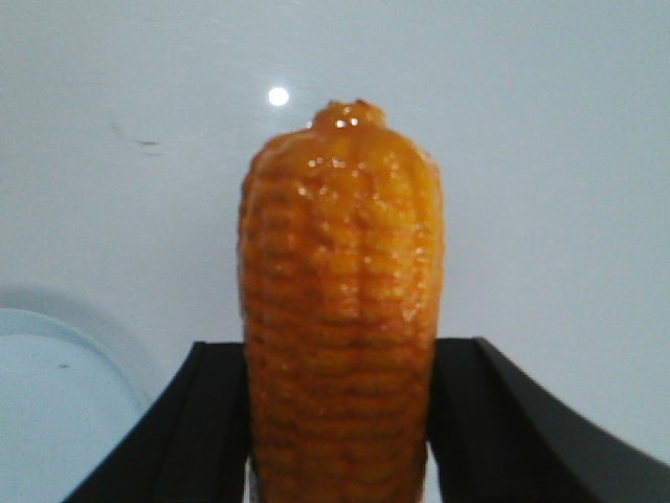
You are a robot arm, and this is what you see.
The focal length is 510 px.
- Pixel (28, 290) and pixel (589, 176): distance, in meters? A rough figure will do.
- approximately 0.32 m
- Pixel (450, 28) is how far from the camera, in meters? A rough figure will do.
- approximately 0.31 m
- Tell me the distance between the camera and pixel (366, 450). Report lengths in meters. A rough figure will do.
- approximately 0.09 m
